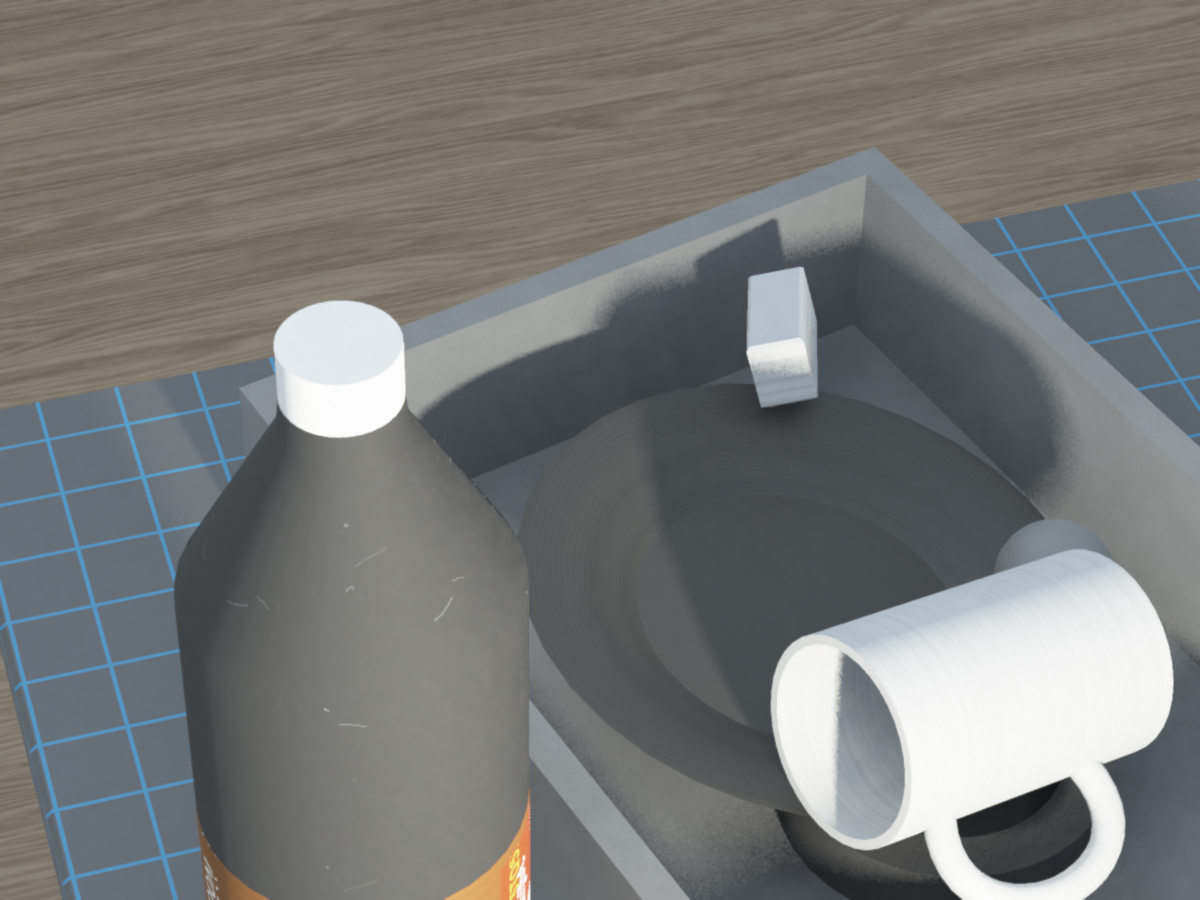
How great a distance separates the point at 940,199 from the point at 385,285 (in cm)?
46.7

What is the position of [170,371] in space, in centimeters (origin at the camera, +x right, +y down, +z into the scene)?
(-33.2, -6.1, 254.5)

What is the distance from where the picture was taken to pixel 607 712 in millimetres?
1013

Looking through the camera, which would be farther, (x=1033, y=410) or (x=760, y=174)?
(x=760, y=174)

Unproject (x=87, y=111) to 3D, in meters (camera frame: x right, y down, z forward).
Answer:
(-0.434, -0.287, 2.785)

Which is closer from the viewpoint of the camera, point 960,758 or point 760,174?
point 960,758

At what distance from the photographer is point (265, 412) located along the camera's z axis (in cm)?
109.5

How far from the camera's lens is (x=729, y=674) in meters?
1.052

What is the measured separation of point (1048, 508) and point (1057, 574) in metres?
0.166

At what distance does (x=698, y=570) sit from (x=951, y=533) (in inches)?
3.59

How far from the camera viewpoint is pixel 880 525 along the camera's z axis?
111.4cm

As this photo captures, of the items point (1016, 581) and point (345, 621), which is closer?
point (345, 621)

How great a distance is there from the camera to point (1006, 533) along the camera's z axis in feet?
3.638

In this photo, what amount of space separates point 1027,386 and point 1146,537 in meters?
0.071

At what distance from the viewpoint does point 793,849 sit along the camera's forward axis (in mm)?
1053

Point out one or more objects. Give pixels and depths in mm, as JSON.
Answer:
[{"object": "block", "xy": [782, 337], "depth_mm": 1111}, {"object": "mug", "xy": [977, 712], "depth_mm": 957}]

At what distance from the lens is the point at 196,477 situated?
1180 mm

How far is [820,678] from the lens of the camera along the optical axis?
1000 mm
